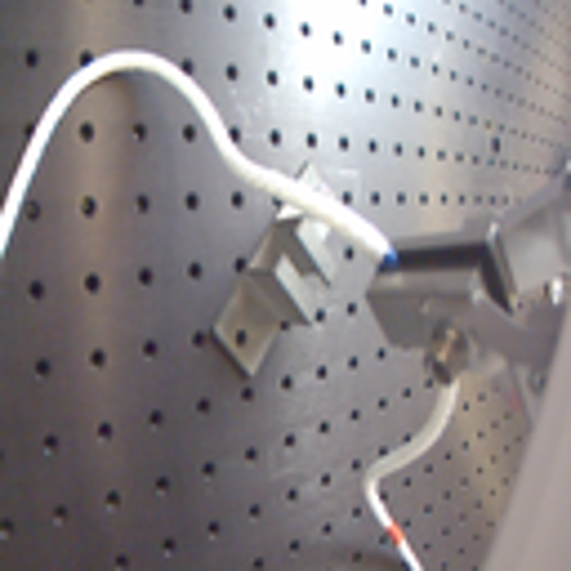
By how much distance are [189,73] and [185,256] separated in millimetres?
68

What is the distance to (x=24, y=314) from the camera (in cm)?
16.9

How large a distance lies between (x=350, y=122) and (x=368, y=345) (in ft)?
0.331

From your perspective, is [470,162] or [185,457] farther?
[470,162]

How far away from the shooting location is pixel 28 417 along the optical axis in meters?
0.170

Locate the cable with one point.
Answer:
(136,60)

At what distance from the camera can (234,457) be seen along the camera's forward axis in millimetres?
228

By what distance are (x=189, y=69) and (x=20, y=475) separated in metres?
0.162

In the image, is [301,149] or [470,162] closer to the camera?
[301,149]

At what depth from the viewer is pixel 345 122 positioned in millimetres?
267

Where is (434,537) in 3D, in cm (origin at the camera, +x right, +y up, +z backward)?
(11.2, -14.5, -33.2)

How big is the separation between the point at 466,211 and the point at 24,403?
0.309m

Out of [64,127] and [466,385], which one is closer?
[64,127]

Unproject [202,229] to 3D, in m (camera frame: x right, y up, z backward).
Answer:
(-0.040, 0.021, -0.216)

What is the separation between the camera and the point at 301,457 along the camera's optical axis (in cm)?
25.3

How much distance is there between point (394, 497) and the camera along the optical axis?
30.1cm

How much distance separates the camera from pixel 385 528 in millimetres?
277

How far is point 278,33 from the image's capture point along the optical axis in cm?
23.8
